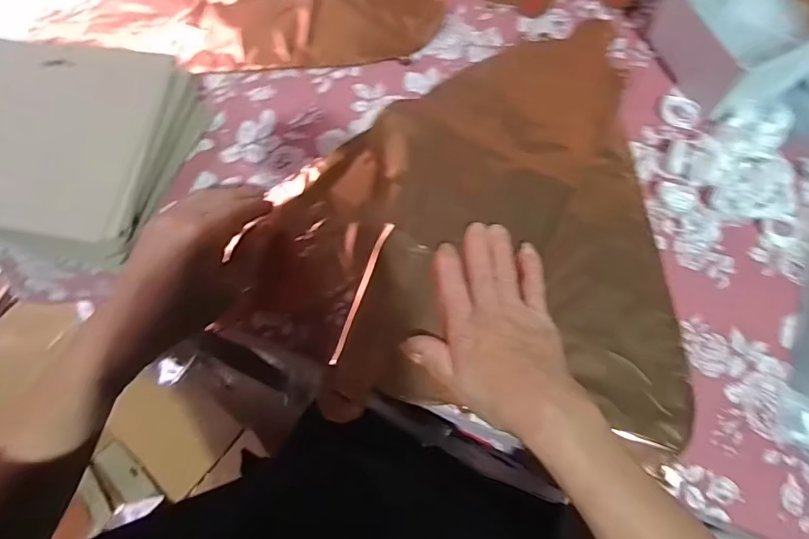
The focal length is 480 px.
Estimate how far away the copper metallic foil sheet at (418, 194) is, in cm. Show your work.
Edges: (218, 327), (679, 327)
True size ≈ 41.8 cm
Apparent size = 679 - 218 = 461 px
Depth = focal length × true size / apparent size = 480 × 41.8 / 461 = 43.5 cm
